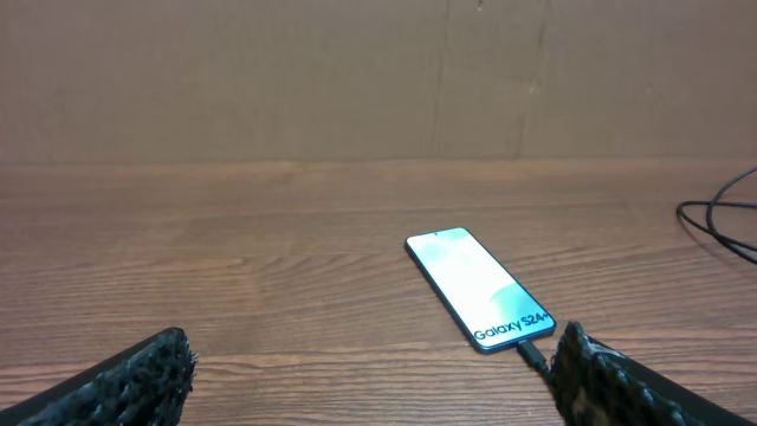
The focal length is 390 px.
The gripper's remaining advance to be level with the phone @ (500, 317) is 18 cm.
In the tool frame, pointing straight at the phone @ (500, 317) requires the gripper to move down.
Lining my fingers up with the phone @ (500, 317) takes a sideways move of 10 cm to the right.
